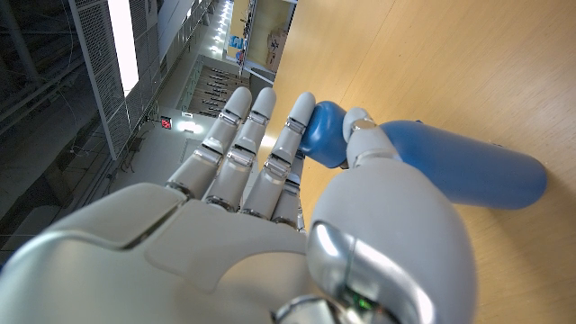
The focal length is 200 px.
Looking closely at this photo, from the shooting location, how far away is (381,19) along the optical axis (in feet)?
1.670

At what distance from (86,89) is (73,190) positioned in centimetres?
209.5

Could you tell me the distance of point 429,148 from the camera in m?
0.160

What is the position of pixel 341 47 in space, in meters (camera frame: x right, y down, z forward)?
(0.195, -0.375, 0.677)

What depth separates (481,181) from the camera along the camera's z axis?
0.579ft

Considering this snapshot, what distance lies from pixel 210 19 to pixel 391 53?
7076 millimetres

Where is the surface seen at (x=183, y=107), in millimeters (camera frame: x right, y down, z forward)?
(-2942, -1596, 5809)

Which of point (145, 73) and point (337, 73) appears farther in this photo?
point (145, 73)

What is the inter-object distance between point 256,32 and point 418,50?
4374 mm

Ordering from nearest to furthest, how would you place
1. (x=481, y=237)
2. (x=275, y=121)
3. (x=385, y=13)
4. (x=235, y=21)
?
(x=481, y=237), (x=385, y=13), (x=275, y=121), (x=235, y=21)

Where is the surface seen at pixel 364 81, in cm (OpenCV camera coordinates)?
(21.9, -21.6, 54.5)

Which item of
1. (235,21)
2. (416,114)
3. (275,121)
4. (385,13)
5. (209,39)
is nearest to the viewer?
(416,114)

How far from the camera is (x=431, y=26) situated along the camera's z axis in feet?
1.229

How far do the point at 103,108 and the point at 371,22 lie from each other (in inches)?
131.58

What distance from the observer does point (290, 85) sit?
1146 millimetres

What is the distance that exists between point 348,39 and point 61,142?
387.1 cm

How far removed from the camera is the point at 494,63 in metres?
0.277

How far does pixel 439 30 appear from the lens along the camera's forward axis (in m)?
0.358

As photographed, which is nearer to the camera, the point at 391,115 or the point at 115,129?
the point at 391,115

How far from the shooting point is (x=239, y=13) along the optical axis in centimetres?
371.1

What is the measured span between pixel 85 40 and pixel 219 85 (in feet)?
14.571

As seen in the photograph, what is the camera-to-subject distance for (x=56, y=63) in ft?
9.574

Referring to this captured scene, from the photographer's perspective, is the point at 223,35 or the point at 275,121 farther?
the point at 223,35
